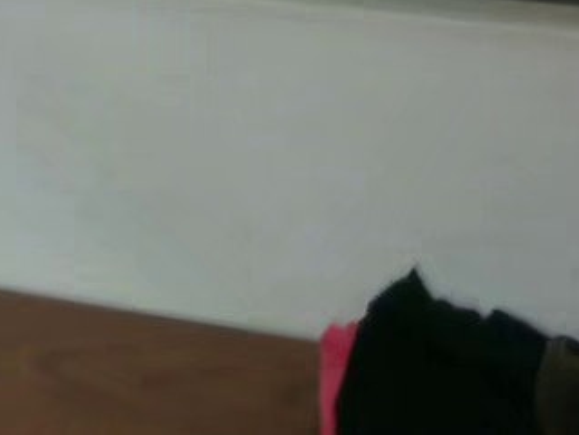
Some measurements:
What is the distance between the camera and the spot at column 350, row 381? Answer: Around 53.7 cm
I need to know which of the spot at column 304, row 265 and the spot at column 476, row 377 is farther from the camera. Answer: The spot at column 304, row 265
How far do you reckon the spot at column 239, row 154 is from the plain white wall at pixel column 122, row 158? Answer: Around 12.4 cm
